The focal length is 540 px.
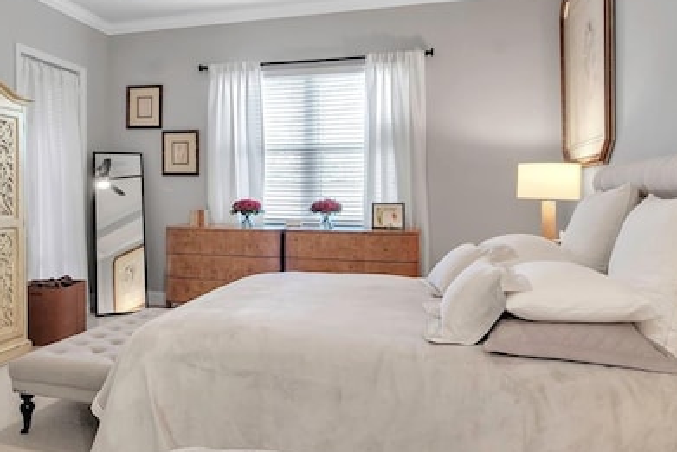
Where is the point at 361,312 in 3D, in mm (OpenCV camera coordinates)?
(79, 338, 2169)

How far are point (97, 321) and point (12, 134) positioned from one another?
1.85 meters

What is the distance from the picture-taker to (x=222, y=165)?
4.92 m

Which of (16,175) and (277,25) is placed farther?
(277,25)

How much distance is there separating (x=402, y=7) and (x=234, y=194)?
2190mm

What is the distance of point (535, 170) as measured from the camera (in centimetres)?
363

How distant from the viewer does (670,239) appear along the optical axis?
179cm

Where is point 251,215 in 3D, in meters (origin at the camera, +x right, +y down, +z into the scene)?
(-0.80, -0.10, 4.82)

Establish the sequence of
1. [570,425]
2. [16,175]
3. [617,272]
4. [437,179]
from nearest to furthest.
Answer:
1. [570,425]
2. [617,272]
3. [16,175]
4. [437,179]

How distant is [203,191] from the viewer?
5046mm

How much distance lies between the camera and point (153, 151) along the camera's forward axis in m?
5.14

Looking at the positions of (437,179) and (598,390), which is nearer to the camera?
(598,390)

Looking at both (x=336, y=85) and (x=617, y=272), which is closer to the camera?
(x=617, y=272)

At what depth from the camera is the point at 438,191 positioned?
182 inches

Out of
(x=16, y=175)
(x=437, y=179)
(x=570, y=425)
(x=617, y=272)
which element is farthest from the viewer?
(x=437, y=179)

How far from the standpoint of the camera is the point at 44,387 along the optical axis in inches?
89.8

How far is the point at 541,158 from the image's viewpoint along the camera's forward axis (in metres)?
4.49

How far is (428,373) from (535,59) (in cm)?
351

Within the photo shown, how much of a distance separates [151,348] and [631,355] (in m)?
1.51

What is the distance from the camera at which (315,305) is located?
2.23 m

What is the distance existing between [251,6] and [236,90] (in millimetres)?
764

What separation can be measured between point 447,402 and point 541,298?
0.43m

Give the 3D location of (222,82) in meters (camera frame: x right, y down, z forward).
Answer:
(-1.09, -1.33, 4.87)
